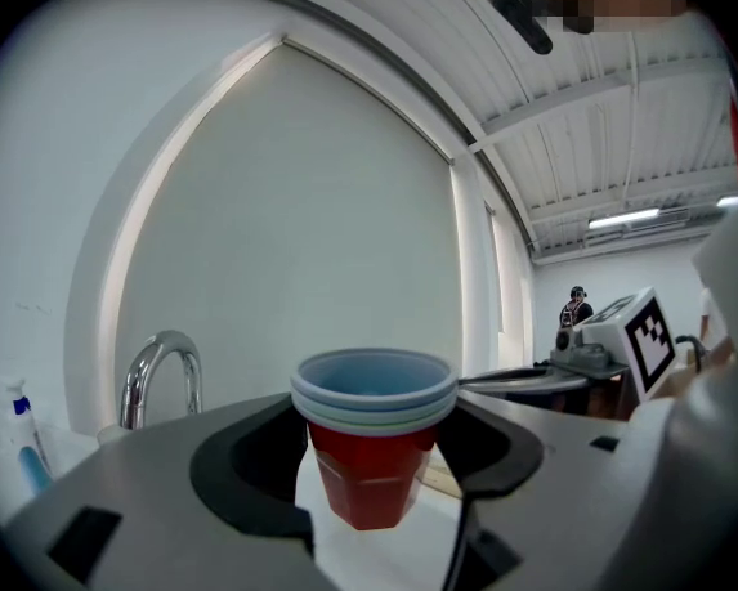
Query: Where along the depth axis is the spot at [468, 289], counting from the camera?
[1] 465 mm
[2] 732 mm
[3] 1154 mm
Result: [3] 1154 mm
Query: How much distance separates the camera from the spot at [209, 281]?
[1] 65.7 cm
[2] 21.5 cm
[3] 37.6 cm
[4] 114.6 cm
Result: [3] 37.6 cm
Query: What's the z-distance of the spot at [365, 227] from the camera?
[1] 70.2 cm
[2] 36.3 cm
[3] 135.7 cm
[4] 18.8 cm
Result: [1] 70.2 cm
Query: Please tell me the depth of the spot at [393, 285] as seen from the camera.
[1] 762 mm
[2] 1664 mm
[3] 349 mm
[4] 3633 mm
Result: [1] 762 mm
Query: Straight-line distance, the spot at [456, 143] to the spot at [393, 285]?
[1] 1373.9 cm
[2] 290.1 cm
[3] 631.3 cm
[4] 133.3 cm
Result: [4] 133.3 cm
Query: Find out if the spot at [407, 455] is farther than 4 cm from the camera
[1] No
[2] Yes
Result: [2] Yes
